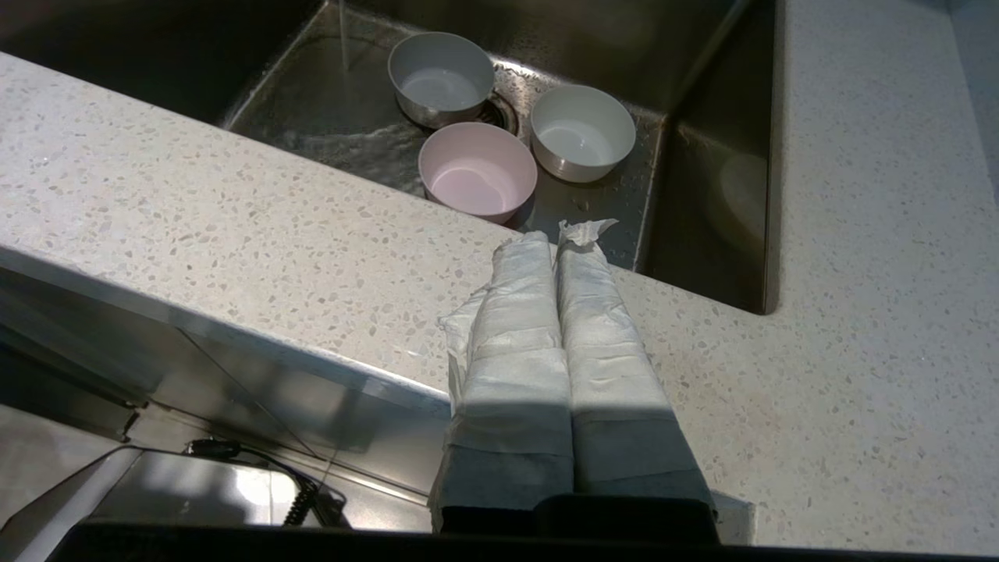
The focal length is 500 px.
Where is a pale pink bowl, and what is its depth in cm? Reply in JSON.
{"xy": [477, 161], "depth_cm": 55.8}
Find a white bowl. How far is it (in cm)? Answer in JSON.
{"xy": [581, 119], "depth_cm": 60.9}
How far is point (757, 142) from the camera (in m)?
0.377
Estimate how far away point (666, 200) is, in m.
0.545
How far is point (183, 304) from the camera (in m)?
0.222
